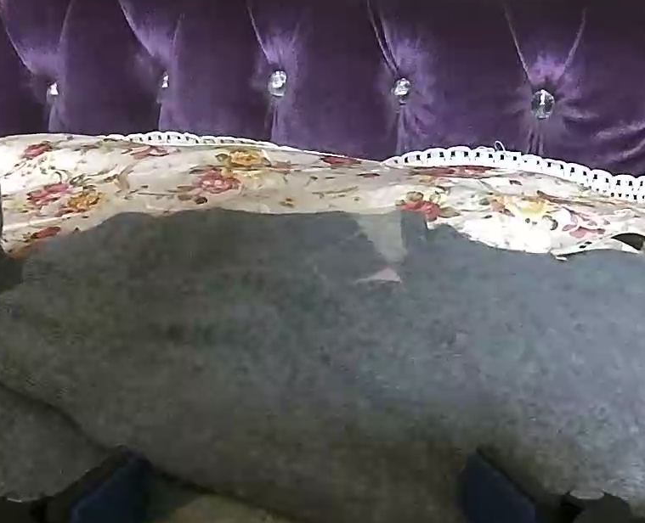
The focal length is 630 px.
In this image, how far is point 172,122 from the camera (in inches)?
17.89

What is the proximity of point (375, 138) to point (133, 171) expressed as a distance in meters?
0.17

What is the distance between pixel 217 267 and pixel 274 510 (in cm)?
11.6

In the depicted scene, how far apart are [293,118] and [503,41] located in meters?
0.15

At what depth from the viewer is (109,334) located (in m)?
0.18

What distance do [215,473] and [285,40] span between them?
360 mm

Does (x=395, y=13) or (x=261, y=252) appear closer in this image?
(x=261, y=252)

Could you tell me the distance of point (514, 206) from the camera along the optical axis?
11.72 inches

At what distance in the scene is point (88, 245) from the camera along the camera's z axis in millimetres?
232

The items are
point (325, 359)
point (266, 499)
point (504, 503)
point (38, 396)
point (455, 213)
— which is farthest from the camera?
point (455, 213)

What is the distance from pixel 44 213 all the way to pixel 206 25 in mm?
209

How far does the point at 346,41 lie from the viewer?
0.42m

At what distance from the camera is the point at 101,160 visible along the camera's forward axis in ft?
1.13

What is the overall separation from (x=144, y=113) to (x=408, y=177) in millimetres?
226

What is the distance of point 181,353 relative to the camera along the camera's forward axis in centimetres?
17.8

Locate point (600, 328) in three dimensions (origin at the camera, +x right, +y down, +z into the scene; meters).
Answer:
(0.092, 0.021, 0.195)

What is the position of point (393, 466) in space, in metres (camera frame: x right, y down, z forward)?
(0.016, 0.047, 0.139)

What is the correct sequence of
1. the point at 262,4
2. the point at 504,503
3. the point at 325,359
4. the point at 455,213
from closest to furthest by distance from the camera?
the point at 504,503, the point at 325,359, the point at 455,213, the point at 262,4

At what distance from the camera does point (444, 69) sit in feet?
1.31

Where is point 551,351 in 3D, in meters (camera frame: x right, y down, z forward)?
(0.070, 0.026, 0.183)

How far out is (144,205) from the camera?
11.96 inches

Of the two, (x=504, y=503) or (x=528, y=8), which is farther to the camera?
(x=528, y=8)

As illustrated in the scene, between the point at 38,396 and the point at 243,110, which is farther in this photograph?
the point at 243,110
